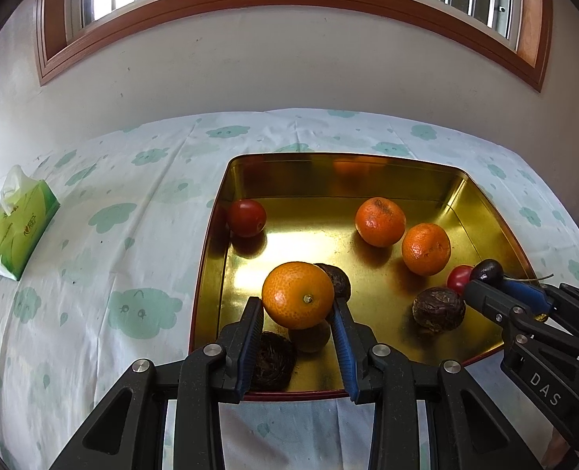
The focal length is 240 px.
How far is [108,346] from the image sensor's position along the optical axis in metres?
0.13

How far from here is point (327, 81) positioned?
458 mm

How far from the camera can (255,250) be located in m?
0.19

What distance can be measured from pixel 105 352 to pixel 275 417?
130 mm

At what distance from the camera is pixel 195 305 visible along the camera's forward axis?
105mm

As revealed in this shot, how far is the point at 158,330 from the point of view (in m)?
0.14

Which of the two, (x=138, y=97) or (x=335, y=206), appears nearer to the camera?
(x=335, y=206)

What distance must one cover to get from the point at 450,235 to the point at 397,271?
0.279 feet

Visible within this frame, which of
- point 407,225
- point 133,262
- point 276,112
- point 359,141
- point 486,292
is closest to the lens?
point 486,292

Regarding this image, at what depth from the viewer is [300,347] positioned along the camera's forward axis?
5.47 inches

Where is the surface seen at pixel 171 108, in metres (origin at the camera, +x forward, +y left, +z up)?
(0.482, 0.289, 0.310)

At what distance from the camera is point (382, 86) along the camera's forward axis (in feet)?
1.50

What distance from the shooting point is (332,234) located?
20.3 cm

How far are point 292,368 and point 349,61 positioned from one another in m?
0.56

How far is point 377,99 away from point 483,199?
0.42 m

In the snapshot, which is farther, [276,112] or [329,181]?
[276,112]

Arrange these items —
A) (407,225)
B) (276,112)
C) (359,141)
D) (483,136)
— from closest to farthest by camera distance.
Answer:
(407,225)
(359,141)
(276,112)
(483,136)

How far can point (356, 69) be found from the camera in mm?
432

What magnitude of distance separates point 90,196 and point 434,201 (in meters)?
0.44

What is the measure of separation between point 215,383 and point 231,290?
0.10 m

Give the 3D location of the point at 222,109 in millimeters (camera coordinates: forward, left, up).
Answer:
(500, 158, 295)

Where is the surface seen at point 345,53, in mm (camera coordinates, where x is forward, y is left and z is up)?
(407, -118, 394)

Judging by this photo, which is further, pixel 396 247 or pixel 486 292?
pixel 396 247
